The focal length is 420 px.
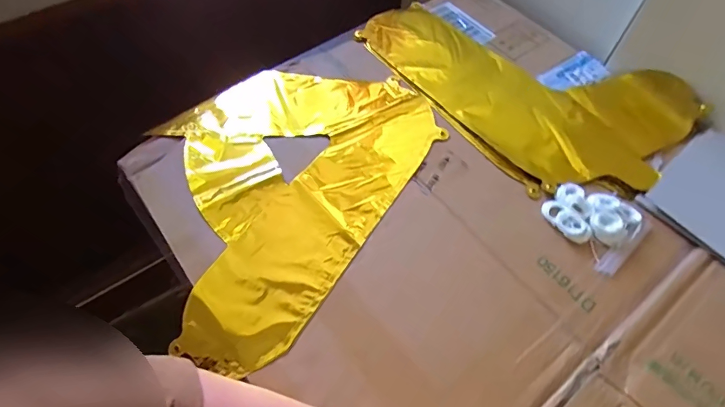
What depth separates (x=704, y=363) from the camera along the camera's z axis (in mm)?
368

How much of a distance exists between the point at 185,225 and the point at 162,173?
8.3 cm

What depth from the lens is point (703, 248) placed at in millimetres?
424

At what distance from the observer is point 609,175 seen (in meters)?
0.467

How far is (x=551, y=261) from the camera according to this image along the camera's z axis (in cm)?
41.4

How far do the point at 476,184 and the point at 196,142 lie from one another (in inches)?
12.58

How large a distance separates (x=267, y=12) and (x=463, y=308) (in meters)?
0.897

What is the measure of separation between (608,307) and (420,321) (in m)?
0.175

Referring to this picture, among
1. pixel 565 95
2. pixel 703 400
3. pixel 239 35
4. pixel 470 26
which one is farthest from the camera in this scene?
pixel 239 35

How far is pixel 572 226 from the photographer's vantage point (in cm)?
42.3

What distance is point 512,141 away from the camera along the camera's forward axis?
1.604 feet

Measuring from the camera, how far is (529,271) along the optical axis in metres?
0.410

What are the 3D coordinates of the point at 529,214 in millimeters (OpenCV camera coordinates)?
(175, 11, 442)

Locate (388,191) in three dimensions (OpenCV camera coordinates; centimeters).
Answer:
(2.8, -1.3, 45.4)

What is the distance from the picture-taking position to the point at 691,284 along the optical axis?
406mm

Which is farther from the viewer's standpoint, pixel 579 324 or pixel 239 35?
pixel 239 35

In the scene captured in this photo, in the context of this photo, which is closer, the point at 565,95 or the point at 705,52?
the point at 565,95

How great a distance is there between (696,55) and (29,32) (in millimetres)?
949

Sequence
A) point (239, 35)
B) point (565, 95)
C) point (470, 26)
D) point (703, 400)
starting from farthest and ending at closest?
point (239, 35) > point (470, 26) > point (565, 95) > point (703, 400)

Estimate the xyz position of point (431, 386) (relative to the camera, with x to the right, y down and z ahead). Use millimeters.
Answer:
(61, 159, 367)

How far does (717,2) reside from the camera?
594 millimetres

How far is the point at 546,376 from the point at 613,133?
0.307 meters

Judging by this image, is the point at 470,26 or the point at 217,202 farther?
the point at 470,26
